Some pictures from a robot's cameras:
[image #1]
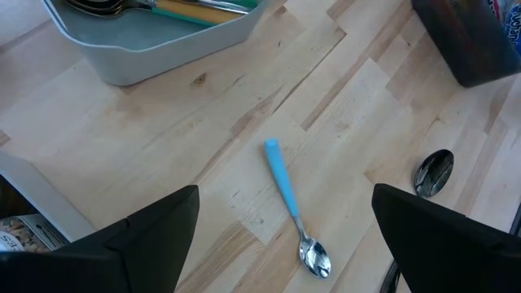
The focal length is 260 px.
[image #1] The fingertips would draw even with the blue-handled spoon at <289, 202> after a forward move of 6.0 inches.
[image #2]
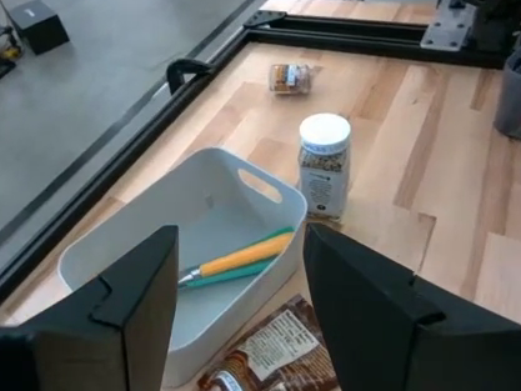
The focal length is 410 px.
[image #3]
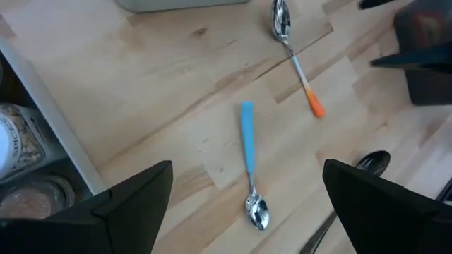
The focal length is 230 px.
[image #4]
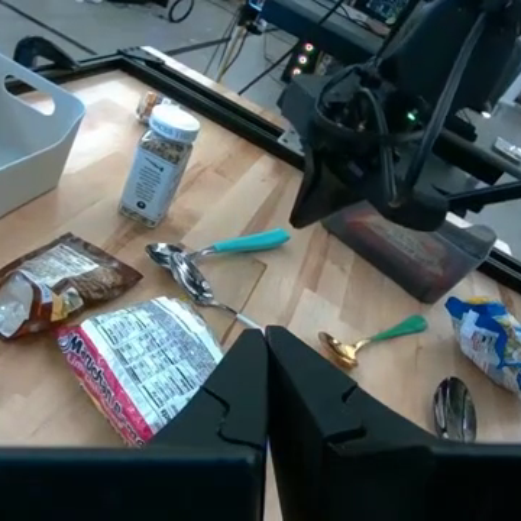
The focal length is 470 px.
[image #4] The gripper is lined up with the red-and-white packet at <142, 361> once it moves 2.2 inches left and 3.6 inches down.
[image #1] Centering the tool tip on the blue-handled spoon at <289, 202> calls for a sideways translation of 0.7 inches right.
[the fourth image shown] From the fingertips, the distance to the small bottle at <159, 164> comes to 13.2 inches.
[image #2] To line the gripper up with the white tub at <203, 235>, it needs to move 0.6 inches left.
